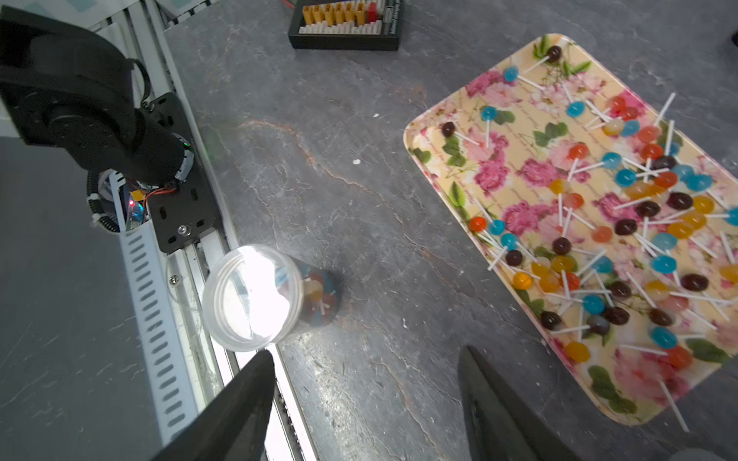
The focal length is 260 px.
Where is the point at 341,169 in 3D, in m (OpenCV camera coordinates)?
(-0.024, -0.057, 0.291)

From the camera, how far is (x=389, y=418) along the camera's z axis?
0.730 ft

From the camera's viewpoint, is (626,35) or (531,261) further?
(626,35)

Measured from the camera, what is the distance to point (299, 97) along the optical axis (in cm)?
32.6

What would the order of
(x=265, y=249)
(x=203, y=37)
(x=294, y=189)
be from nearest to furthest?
(x=265, y=249), (x=294, y=189), (x=203, y=37)

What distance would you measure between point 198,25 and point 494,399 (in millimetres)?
531

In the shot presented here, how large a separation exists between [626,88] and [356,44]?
294 mm

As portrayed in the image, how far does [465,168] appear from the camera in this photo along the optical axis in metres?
0.27

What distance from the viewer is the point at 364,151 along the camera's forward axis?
29.4cm

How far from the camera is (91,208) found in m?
0.31

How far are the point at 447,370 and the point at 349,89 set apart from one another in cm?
30.3

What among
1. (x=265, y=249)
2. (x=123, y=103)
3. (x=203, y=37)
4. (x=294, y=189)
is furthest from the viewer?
(x=203, y=37)

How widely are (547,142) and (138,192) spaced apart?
46.0 centimetres

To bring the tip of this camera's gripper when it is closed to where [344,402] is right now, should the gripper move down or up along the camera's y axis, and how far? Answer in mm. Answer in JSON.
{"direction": "down", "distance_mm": 99}

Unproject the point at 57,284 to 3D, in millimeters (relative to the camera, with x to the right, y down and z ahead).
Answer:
(-348, 66, 294)

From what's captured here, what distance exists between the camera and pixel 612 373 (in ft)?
0.68

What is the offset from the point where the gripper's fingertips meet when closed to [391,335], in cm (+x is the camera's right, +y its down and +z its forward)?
(2.6, 4.6, 14.5)

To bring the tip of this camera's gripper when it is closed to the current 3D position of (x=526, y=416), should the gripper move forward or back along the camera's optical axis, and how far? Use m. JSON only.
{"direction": "back", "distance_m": 0.031}

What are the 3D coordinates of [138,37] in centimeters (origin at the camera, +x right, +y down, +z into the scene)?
(-34.5, -26.6, 39.5)

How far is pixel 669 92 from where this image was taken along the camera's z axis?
269mm

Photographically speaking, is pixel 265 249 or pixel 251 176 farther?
pixel 251 176

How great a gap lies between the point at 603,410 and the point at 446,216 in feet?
0.59

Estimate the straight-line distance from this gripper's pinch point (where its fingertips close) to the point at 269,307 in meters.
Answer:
0.07

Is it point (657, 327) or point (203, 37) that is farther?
point (203, 37)

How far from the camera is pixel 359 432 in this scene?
0.731 ft

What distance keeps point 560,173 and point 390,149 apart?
172mm

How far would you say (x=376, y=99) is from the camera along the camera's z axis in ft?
1.02
